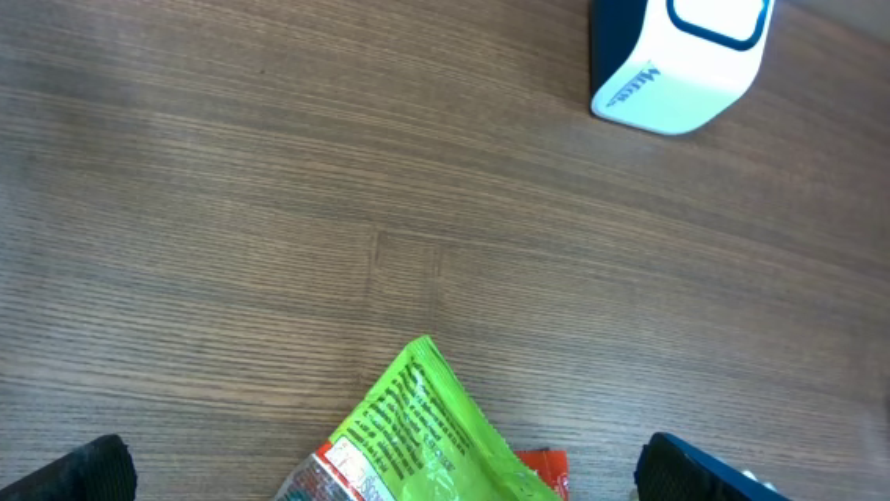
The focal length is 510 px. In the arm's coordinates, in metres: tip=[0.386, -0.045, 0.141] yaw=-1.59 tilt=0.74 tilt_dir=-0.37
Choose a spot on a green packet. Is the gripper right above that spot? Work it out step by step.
Green packet: at (413, 492)
Where the gripper would land: (288, 427)
Offset right in the picture ≈ 0.054 m
Offset up in the picture ≈ -0.028 m
Picture right, in the arm's axes = (cos(yaw), sin(yaw)) = (cos(-1.59), sin(-1.59)) = (-0.019, -1.000)
Picture up, in the arm's axes = (-sin(yaw), cos(yaw)) = (1.000, -0.019)
Move = offset right × picture right + offset up × picture up = 0.054 × (-0.019, -1.000) + (-0.028) × (1.000, -0.019) = (-0.029, -0.053) m
New position = tip + move = (0.386, -0.045) + (-0.029, -0.053) = (0.357, -0.098) m
Length of the move = √((-0.029)² + (-0.053)²) = 0.060 m
Lined up (within 0.02 m)? 0.060 ≥ 0.02, so no
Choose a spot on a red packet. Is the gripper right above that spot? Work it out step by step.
Red packet: at (547, 460)
Where the gripper would land: (288, 427)
Offset right in the picture ≈ 0.137 m
Offset up in the picture ≈ -0.018 m
Picture right, in the arm's axes = (cos(yaw), sin(yaw)) = (cos(-1.59), sin(-1.59)) = (-0.019, -1.000)
Picture up, in the arm's axes = (-sin(yaw), cos(yaw)) = (1.000, -0.019)
Move = offset right × picture right + offset up × picture up = 0.137 × (-0.019, -1.000) + (-0.018) × (1.000, -0.019) = (-0.021, -0.137) m
New position = tip + move = (0.386, -0.045) + (-0.021, -0.137) = (0.365, -0.182) m
Length of the move = √((-0.021)² + (-0.137)²) = 0.139 m
Lined up (within 0.02 m)? 0.139 ≥ 0.02, so no
